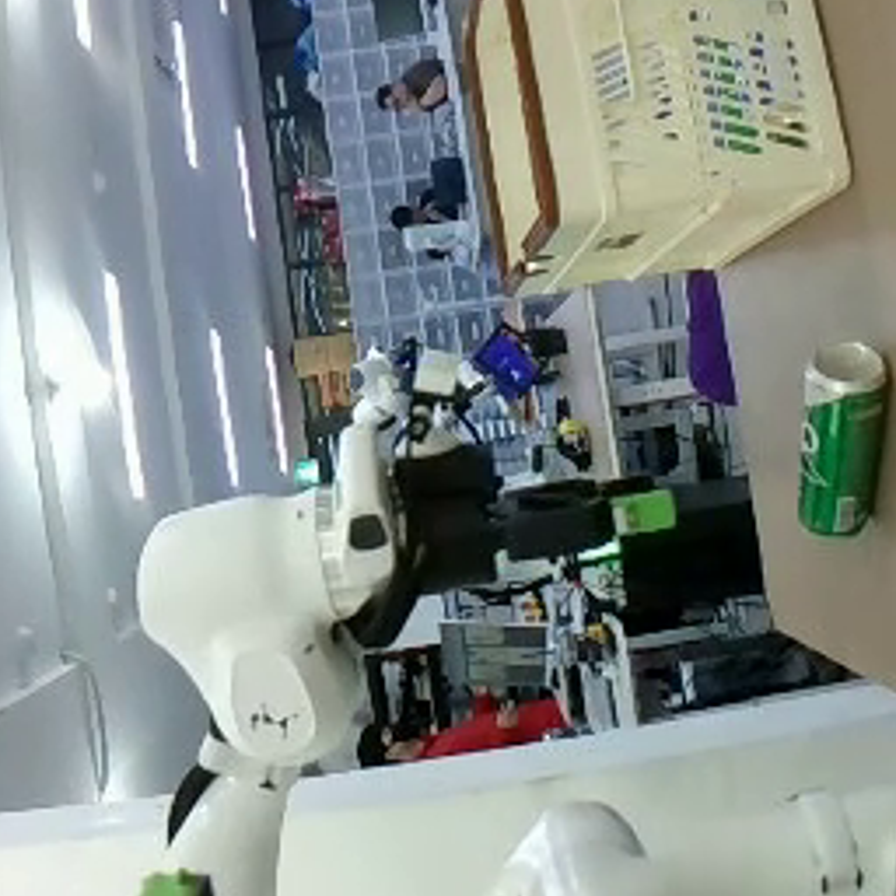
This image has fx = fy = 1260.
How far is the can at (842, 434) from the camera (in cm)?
86.8
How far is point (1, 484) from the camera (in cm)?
337.1
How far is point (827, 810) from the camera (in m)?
0.981
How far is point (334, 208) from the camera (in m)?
5.651
